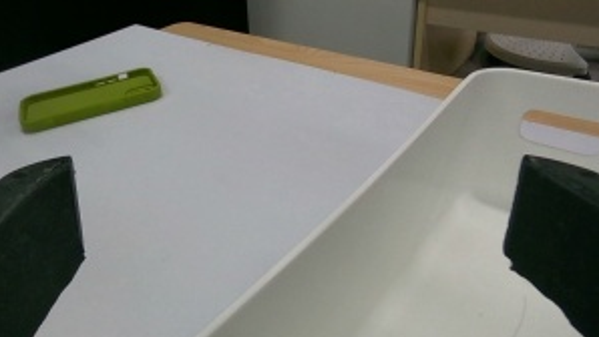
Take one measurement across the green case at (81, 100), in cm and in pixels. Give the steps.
True size ≈ 15.3 cm
Opposite edges: (20, 116), (157, 82)
Size in the image = √((157 - 20)² + (116 - 82)²) = 141 px
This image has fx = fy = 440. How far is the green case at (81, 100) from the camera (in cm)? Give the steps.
Distance = focal length × true size / size in the image = 440 × 15.3 / 141 = 47.7 cm
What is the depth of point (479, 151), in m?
0.273
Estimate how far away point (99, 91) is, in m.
0.518
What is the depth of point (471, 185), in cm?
28.7
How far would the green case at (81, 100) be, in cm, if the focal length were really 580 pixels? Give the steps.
Distance = focal length × true size / size in the image = 580 × 15.3 / 141 = 62.9 cm
